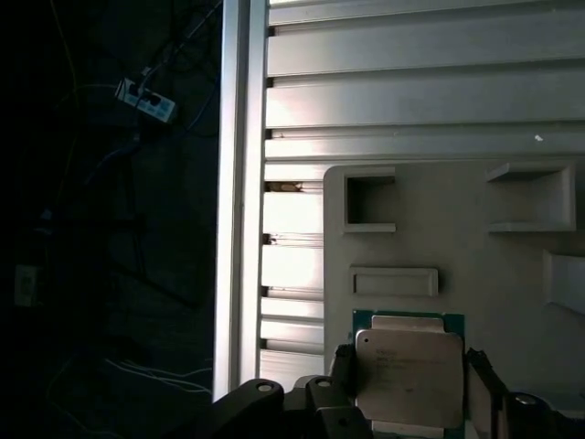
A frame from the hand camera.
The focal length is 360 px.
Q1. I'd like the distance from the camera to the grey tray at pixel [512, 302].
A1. Depth: 22.6 cm.

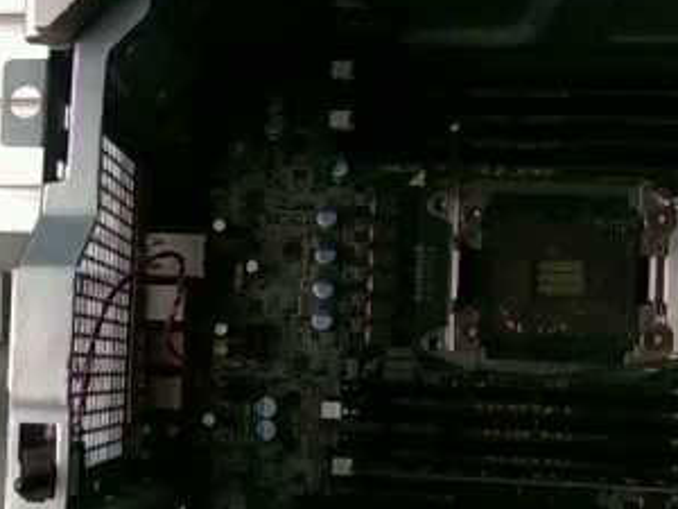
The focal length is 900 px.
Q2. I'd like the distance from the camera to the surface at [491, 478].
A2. Depth: 35.1 cm.

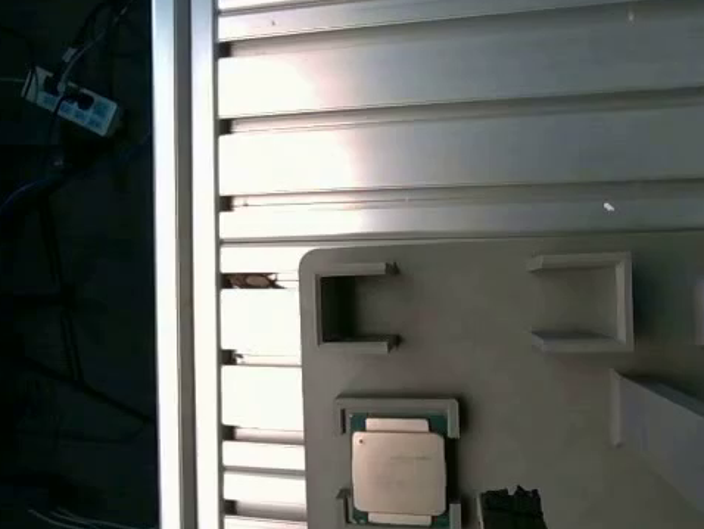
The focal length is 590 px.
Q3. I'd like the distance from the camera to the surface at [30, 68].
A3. Depth: 139.3 cm.

